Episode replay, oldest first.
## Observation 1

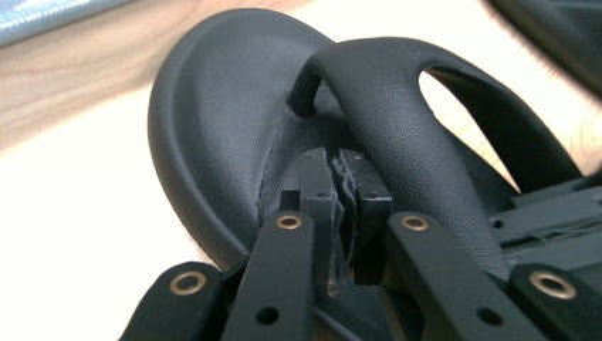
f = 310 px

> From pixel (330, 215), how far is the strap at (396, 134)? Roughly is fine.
around 34 millimetres
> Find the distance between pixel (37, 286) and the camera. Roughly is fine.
around 101 millimetres
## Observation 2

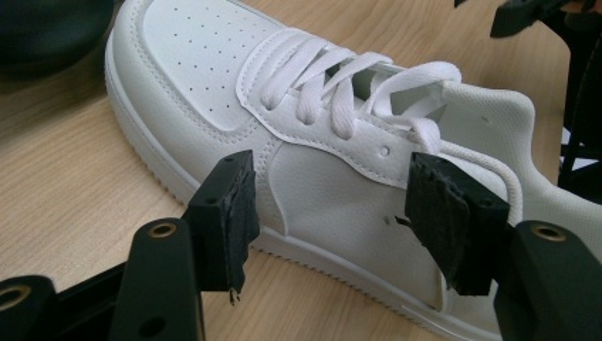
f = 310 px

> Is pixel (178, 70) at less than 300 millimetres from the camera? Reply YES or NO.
YES
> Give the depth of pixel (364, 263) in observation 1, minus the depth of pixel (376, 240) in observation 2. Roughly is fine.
-49 millimetres
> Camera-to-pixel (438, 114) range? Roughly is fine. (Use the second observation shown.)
around 138 millimetres
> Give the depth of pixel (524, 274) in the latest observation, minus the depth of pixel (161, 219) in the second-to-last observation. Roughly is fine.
-58 millimetres
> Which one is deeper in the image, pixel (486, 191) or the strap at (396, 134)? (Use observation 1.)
pixel (486, 191)
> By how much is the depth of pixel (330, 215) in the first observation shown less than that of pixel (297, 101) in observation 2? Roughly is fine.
47 millimetres
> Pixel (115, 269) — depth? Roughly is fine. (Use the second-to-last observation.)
around 109 millimetres
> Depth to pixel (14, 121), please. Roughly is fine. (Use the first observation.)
around 115 millimetres
